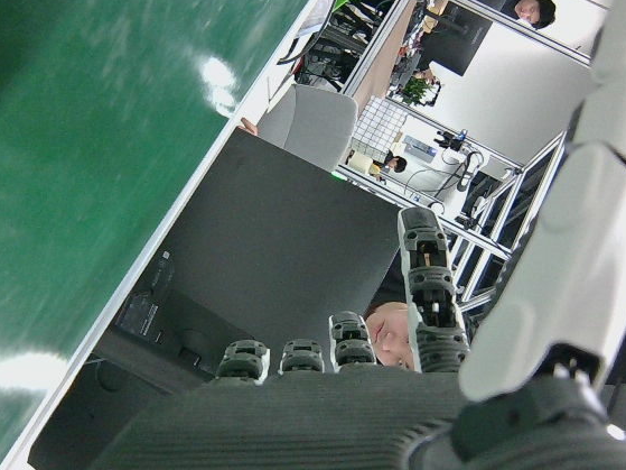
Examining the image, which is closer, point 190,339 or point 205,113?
point 205,113

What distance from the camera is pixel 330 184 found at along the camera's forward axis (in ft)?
1.989

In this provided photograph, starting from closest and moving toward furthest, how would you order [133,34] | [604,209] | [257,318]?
[604,209], [133,34], [257,318]

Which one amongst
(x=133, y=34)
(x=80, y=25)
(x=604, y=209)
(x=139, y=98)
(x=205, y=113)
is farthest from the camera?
(x=205, y=113)

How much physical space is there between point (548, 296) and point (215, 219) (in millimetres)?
586

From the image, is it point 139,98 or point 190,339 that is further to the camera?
point 190,339

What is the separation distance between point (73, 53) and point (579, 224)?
0.131 meters

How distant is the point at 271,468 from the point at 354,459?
0.041ft

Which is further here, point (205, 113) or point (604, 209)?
point (205, 113)

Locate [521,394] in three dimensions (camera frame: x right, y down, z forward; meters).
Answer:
(0.029, 0.022, 0.072)

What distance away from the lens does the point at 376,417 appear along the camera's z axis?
3.41 inches

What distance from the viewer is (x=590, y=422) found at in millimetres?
67

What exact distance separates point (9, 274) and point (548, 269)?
0.159m

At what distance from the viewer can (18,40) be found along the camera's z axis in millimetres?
120

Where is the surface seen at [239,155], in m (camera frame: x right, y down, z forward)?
(-0.090, -0.097, 0.634)

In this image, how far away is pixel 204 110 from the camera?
0.250m

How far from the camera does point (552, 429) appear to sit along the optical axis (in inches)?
2.64

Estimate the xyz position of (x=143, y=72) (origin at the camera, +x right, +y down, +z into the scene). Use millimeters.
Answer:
(-58, -56, 181)

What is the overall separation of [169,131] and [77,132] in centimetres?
6.6

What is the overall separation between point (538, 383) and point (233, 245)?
1.886 ft

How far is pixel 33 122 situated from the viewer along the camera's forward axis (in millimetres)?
139

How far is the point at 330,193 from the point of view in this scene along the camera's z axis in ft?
1.985

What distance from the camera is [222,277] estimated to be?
63.5 cm
